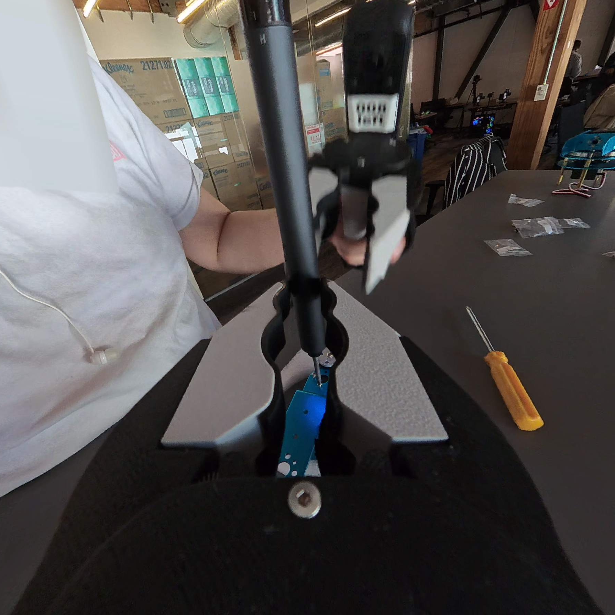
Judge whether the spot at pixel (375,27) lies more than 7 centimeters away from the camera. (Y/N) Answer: Y
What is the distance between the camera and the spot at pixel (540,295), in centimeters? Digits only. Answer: 31.8
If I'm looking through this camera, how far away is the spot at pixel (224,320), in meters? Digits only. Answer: 2.201
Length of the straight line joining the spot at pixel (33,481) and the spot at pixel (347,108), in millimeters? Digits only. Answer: 395
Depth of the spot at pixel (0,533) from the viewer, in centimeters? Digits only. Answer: 19.9
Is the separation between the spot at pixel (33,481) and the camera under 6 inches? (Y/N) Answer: N
